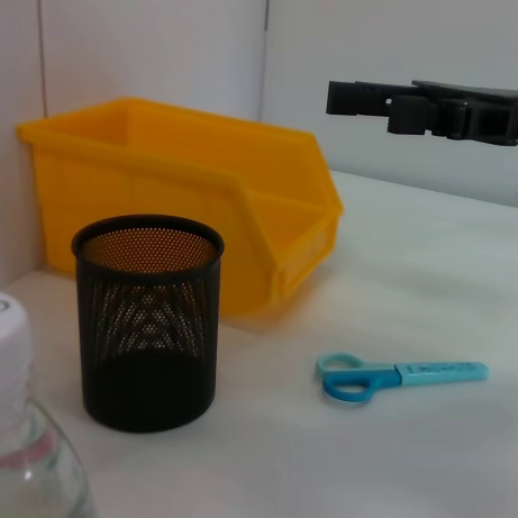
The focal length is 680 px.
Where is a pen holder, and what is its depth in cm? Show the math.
Pixel: (148, 325)
Opposite edges: (147, 215), (147, 432)
Apparent span = 432 - 215 = 217 px
True span ≈ 12.8 cm
Depth = focal length * true span / apparent span = 680 * 12.8 / 217 = 40.1 cm
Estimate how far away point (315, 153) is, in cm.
57.7
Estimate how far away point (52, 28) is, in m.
0.517
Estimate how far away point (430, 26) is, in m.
0.809
